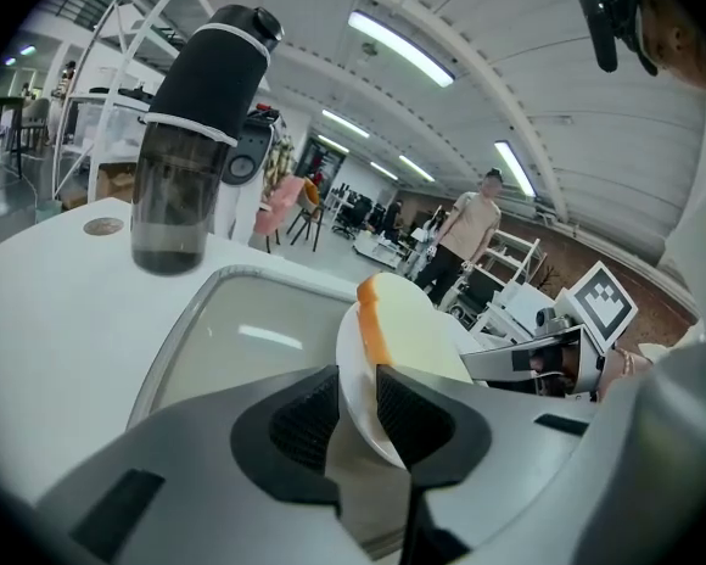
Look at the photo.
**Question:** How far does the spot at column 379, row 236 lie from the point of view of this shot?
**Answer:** Approx. 3.58 m

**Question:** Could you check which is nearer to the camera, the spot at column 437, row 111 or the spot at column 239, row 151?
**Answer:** The spot at column 239, row 151

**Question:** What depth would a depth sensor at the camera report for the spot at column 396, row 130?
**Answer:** Approx. 3.39 m

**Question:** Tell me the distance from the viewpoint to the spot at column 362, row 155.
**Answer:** Approx. 4.77 m

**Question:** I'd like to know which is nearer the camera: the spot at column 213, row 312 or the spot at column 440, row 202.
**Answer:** The spot at column 213, row 312

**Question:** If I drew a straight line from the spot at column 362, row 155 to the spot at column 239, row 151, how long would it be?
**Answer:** Approx. 4.96 m

